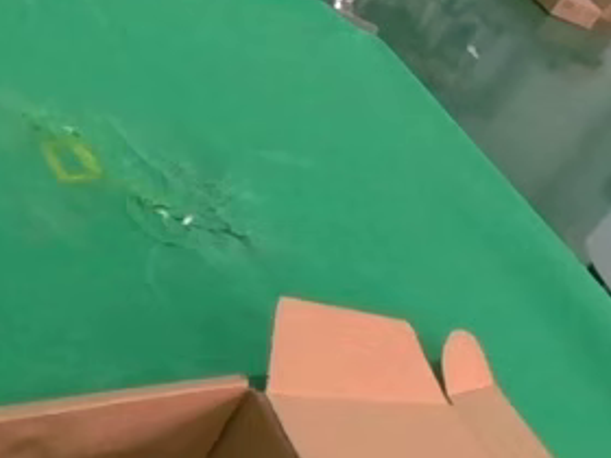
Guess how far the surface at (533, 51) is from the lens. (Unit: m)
4.11 m
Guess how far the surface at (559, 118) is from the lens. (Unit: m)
3.57 m
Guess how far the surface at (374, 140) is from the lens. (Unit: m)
0.72 m
